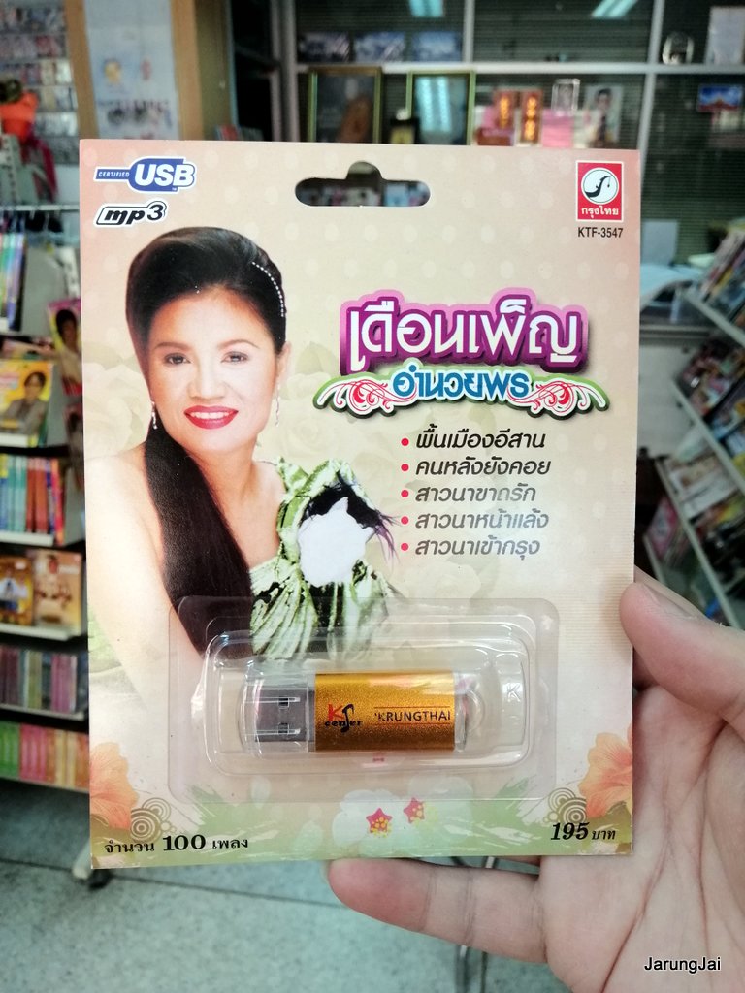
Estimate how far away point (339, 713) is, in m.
0.165
